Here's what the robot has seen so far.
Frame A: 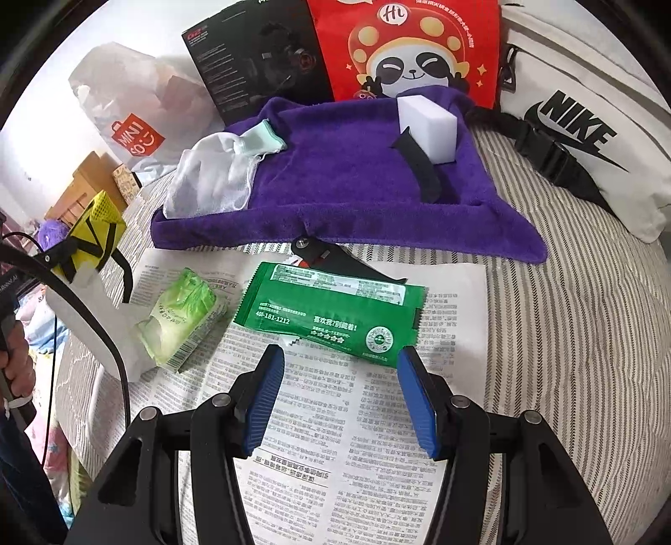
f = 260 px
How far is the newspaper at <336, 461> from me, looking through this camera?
0.124 m
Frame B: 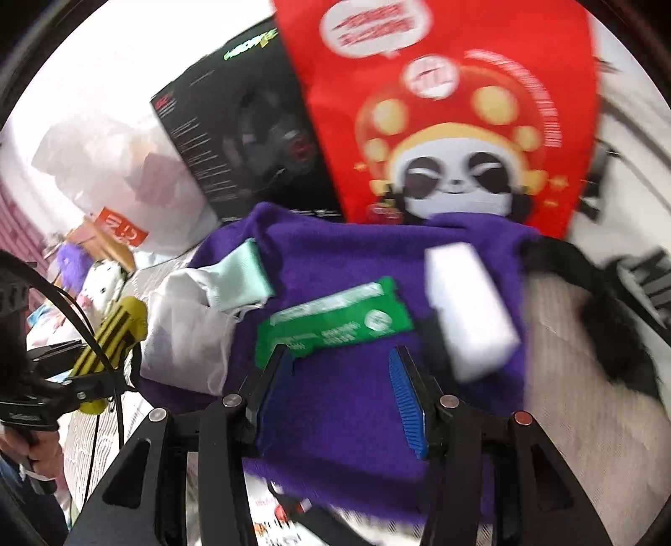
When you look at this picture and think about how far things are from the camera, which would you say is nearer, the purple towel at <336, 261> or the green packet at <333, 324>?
The green packet
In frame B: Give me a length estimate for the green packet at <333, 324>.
0.127 m
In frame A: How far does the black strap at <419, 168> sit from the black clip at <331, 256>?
0.118 m
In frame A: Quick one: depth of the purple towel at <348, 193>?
0.226 m
